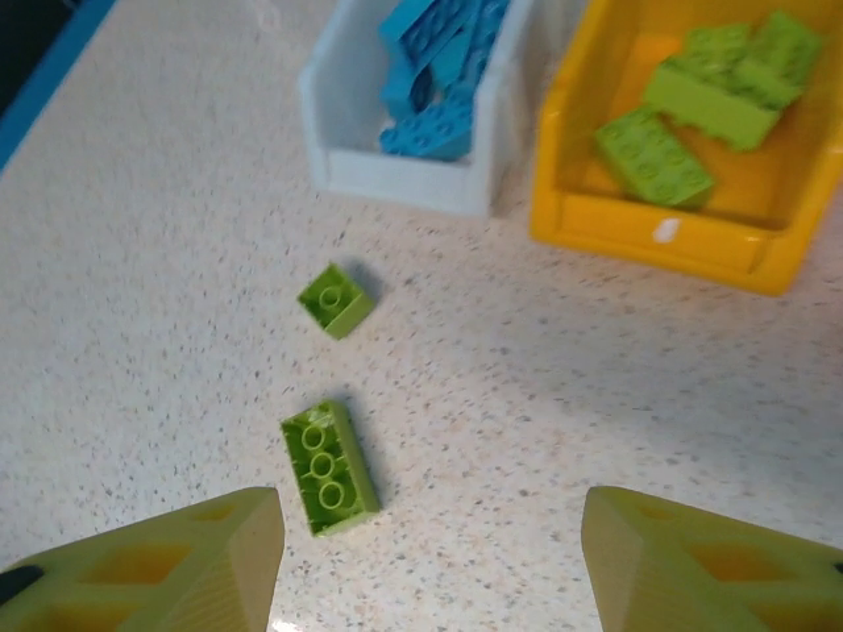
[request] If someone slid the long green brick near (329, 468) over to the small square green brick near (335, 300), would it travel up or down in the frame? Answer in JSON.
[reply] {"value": "up"}
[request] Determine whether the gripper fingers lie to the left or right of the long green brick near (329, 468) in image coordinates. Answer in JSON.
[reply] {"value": "right"}
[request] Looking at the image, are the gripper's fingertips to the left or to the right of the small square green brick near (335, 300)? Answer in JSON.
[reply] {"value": "right"}
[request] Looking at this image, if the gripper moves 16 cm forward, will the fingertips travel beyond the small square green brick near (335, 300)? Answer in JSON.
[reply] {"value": false}
